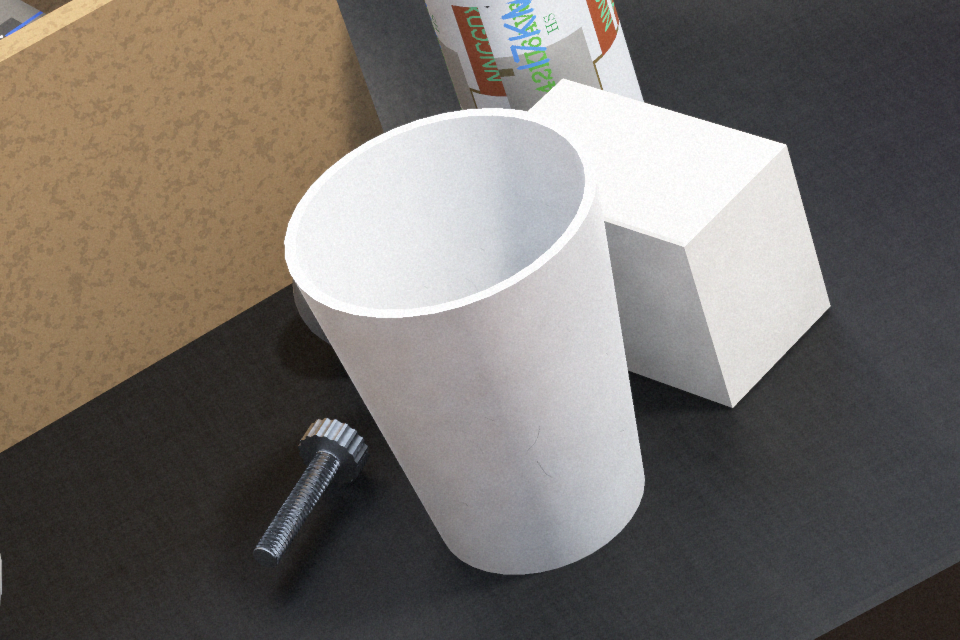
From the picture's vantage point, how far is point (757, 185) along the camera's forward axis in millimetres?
1011

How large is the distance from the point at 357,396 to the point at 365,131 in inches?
3.48

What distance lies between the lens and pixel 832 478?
99.8 centimetres

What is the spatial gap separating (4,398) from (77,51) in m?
0.112

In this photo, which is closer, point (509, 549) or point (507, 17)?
point (509, 549)

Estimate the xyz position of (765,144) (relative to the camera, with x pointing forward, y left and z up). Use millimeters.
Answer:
(1017, -79, 49)

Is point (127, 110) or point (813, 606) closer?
point (813, 606)

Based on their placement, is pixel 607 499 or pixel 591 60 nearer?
pixel 607 499

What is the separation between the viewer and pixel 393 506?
3.406 feet

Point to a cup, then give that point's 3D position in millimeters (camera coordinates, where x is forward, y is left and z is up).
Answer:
(497, 362), at (942, -4, -11)

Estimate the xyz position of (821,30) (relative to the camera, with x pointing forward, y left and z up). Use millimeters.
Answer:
(1156, -107, 91)

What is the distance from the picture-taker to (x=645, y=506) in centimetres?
101.0

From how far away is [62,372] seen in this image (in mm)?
1103

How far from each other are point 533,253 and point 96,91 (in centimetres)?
14.6

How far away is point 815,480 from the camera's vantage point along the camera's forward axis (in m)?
0.999

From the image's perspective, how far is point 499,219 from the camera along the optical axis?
100.5 cm

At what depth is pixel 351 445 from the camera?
1.041 m

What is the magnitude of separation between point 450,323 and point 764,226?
126mm
